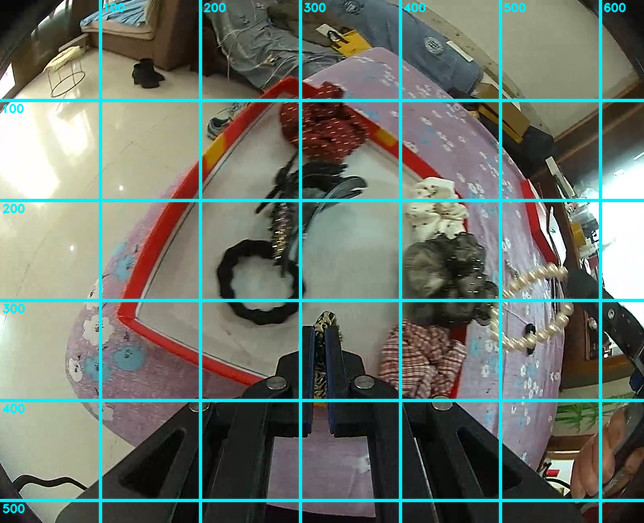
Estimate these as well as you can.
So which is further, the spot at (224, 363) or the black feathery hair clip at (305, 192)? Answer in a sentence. It's the black feathery hair clip at (305, 192).
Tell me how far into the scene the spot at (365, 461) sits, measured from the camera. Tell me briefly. 15.0 cm.
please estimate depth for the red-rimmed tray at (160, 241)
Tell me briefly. Roughly 12.8 cm.
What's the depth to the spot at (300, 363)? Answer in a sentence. The spot at (300, 363) sits about 9.1 cm away.
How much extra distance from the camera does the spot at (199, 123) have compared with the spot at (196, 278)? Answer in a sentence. The spot at (199, 123) is 89.4 cm farther back.
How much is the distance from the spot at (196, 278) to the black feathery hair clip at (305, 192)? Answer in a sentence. The distance is about 9.3 cm.
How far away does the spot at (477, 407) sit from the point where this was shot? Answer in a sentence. The depth is 22.5 cm.
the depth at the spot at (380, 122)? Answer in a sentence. Its depth is about 30.8 cm.
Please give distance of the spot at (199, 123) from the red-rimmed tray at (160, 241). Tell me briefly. Roughly 127.4 cm.
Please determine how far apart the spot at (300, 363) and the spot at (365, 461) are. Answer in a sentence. It's about 14.1 cm.
